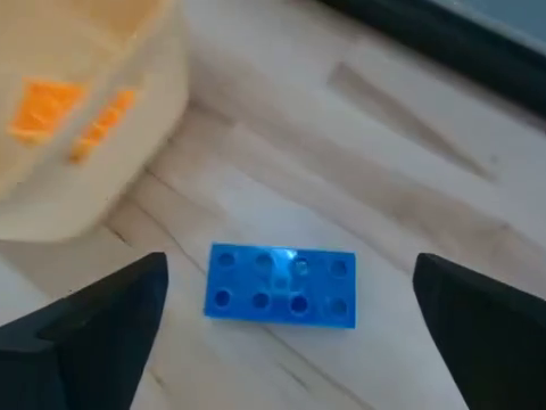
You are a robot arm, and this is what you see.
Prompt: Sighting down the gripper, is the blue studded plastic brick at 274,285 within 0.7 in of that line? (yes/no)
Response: no

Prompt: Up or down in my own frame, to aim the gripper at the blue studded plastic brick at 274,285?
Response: down

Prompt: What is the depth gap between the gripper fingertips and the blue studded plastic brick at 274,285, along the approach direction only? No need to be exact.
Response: 4 cm

